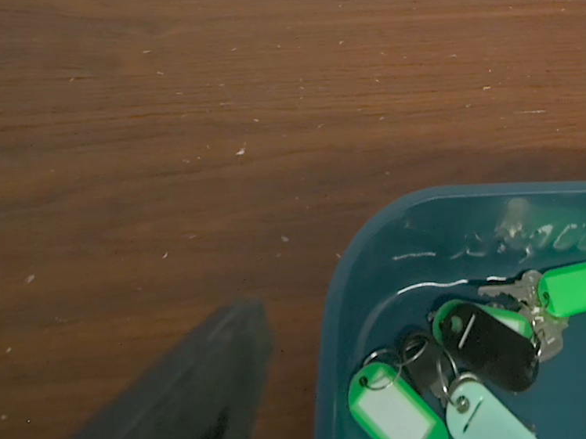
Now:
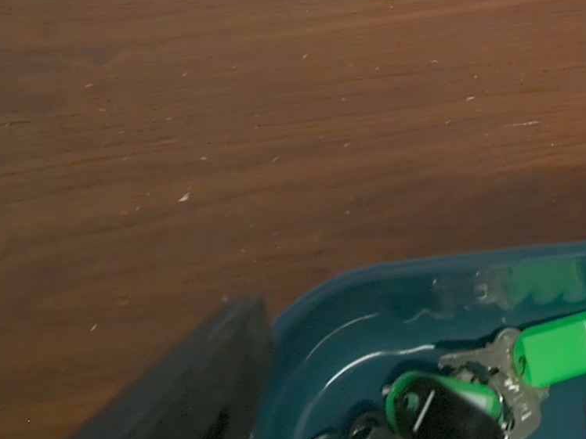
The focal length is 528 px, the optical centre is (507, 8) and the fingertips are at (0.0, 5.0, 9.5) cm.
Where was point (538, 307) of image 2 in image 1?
[556, 254]
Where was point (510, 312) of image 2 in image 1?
[533, 257]
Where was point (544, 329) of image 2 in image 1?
[561, 271]
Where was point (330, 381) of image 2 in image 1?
[382, 306]
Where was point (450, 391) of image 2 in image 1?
[488, 315]
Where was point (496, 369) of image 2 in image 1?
[525, 301]
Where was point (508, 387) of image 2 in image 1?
[535, 316]
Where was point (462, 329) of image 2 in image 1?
[493, 268]
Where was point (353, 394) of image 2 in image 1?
[401, 319]
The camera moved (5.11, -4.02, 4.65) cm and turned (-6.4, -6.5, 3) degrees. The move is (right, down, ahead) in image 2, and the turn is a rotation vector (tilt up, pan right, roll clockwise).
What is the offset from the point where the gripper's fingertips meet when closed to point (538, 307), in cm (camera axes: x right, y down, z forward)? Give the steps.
Same point in image 1: (556, 254)
Lens distortion: small
Without the rotation = (556, 254) rotated by (6.4, 6.5, -3) degrees = (625, 185)
Disparity in y = 185 - 307 = -122 px
Pixels from centre = 185 - 8 = 177 px
Depth = (focal length * move down - pixels from centre * move ahead) / disparity = (528 * (-4.02) - 177 * 4.65) / (-122) = (-2122.56 - 823.05) / (-122) = -2945.61 / (-122) = 24.1 cm
Right of the camera: about 1.4 cm
Down from the camera: about 12.7 cm
From the fingertips = (right, down, depth) - fingertips = (1.4, 12.7, 24.1) - (0.0, 5.0, 9.5) = (1.4, 7.7, 14.6) cm
Between the fingers? no
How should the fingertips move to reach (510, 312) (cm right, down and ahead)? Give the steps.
Same point in image 1: (533, 257)
Lens distortion: small
Without the rotation = (533, 257) rotated by (6.4, 6.5, -3) degrees = (602, 188)
Disparity in y = 188 - 312 = -124 px
Pixels from centre = 188 - 8 = 180 px
Depth = (focal length * move down - pixels from centre * move ahead) / disparity = (528 * (-4.02) - 180 * 4.65) / (-124) = (-2122.56 - 837) / (-124) = -2959.56 / (-124) = 23.9 cm
Right of the camera: about 0.1 cm
Down from the camera: about 12.8 cm
From the fingertips = (right, down, depth) - fingertips = (0.1, 12.8, 23.9) - (0.0, 5.0, 9.5) = (0.1, 7.8, 14.4) cm
Between the fingers? no
